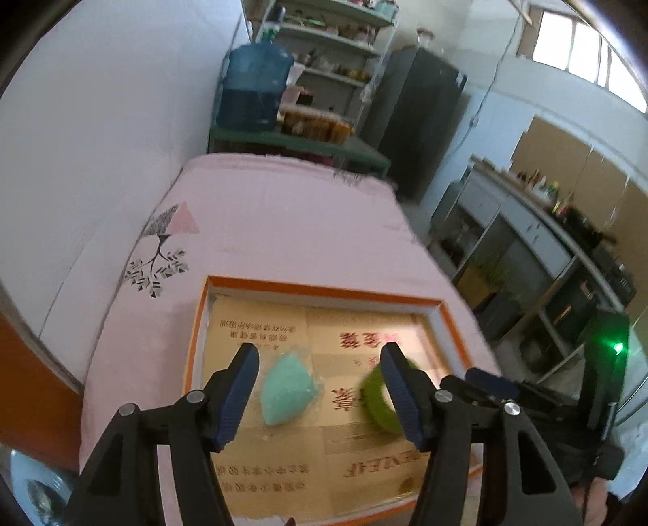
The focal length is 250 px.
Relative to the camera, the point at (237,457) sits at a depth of 0.150 meters.
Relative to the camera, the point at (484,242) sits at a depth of 1.191 meters.
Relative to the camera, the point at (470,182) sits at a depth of 1.235 meters.
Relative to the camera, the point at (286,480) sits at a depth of 0.148 meters.
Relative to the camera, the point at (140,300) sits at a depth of 0.219 meters.
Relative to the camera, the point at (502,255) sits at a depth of 1.287 meters.
